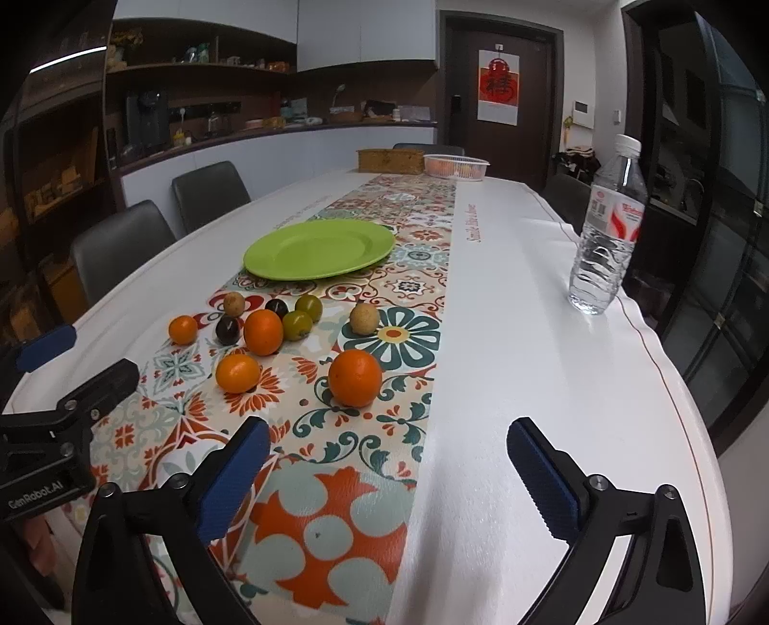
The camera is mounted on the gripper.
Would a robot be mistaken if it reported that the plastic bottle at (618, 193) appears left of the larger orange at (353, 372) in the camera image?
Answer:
yes
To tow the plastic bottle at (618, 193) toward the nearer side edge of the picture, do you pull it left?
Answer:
no
